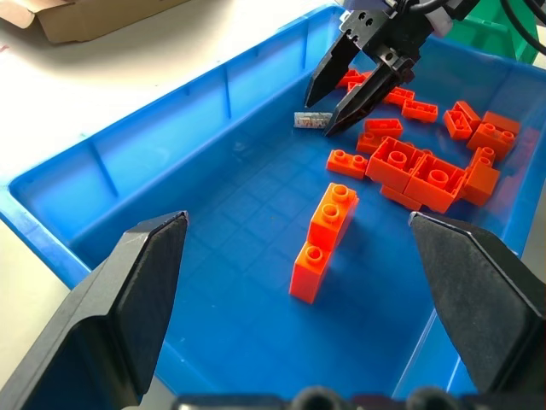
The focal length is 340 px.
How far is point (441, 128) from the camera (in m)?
0.29
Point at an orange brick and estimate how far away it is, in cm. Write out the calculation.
Pixel: (333, 217)
Opposite edges: (318, 245), (346, 187)
Apparent size = √((346 − 318)² + (245 − 187)²) = 64 px
Physical size ≈ 3.3 cm
Distance from the camera = focal length × physical size ÷ apparent size = 340 × 3.3 ÷ 64 = 17.5 cm
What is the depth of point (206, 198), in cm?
22.5
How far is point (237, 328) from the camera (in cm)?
17.2
